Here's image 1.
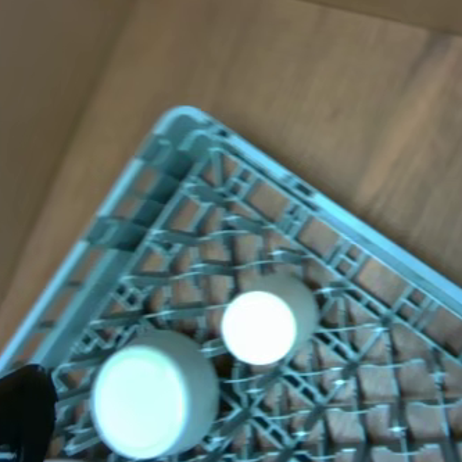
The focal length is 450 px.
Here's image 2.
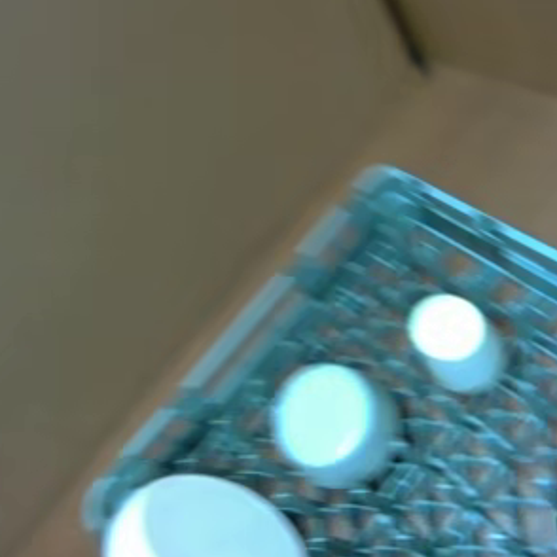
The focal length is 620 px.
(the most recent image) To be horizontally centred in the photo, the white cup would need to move left.
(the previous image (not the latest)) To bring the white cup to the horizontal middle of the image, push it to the right.
